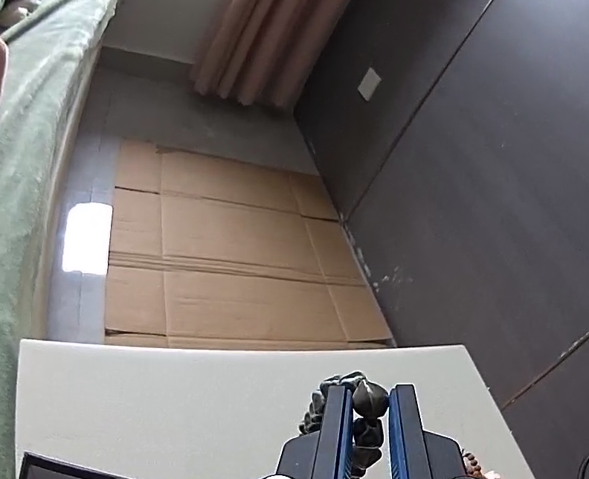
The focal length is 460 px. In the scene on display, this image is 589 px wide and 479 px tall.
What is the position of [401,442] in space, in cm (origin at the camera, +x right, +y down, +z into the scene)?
(2.3, 4.5, 9.2)

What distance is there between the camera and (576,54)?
0.73m

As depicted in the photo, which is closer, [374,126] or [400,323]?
[400,323]

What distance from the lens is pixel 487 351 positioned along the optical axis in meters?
0.85

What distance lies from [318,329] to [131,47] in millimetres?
1244

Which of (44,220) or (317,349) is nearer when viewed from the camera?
(44,220)

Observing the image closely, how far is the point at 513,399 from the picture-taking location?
768 mm

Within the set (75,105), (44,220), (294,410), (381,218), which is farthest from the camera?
(381,218)

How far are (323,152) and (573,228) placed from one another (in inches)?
39.03

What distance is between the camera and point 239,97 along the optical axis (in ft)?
5.35

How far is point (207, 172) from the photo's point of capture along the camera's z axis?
1.33m

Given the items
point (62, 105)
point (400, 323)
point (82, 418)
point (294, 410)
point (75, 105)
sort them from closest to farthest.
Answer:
point (82, 418)
point (294, 410)
point (62, 105)
point (75, 105)
point (400, 323)

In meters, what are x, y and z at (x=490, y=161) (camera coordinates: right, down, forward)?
(0.414, -0.176, 0.911)

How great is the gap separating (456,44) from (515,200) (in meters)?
0.48

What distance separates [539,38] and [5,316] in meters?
1.02

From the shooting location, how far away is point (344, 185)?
142.6 centimetres

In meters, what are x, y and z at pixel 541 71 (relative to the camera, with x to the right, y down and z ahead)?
(0.495, -0.363, 0.808)

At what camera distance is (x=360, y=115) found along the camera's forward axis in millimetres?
1403

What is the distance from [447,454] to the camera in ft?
0.28

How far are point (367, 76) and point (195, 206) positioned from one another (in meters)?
0.68

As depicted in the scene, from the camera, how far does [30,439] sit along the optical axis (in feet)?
0.78

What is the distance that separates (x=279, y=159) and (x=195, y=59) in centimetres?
53.2

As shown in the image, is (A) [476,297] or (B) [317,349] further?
(B) [317,349]
